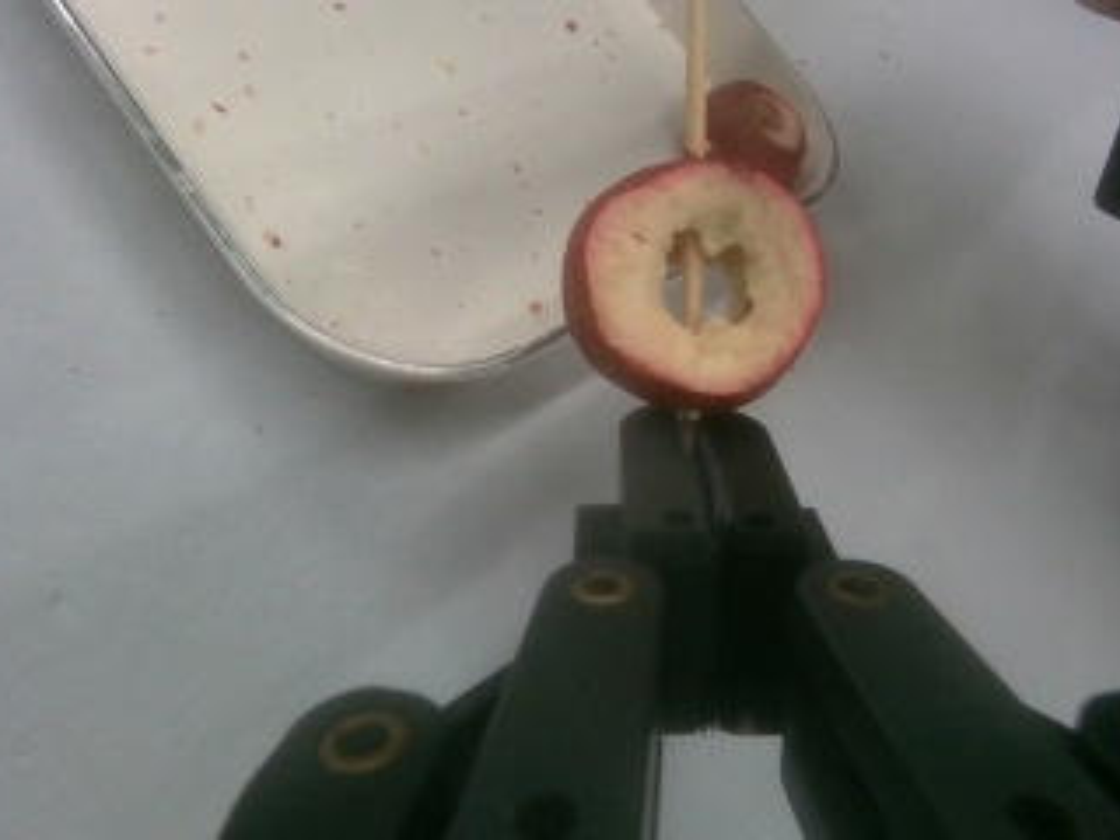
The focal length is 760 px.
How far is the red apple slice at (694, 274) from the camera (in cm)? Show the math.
Actual size ≈ 2.8 cm
Edges: (694, 162), (694, 407)
Size in pixels = 407 − 162 = 245 px
Depth = focal length × actual size / size in pixels = 760 × 2.8 / 245 = 8.7 cm
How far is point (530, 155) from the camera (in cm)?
16.4
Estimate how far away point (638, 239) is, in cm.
8.3
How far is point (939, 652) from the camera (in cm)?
6.1
